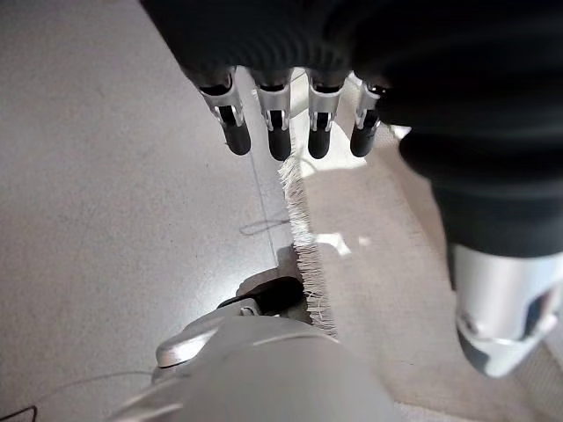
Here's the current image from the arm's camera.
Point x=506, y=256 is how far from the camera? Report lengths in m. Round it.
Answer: Point x=506, y=256 sits about 0.07 m away.
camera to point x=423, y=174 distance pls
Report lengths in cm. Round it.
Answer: Point x=423, y=174 sits about 7 cm away.
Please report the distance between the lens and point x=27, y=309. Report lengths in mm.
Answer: Approximately 572 mm.
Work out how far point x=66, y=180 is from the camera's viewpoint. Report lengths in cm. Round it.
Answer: Its depth is about 62 cm.
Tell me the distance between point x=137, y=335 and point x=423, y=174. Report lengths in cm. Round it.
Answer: I get 64 cm.
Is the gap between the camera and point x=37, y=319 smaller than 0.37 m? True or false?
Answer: False.
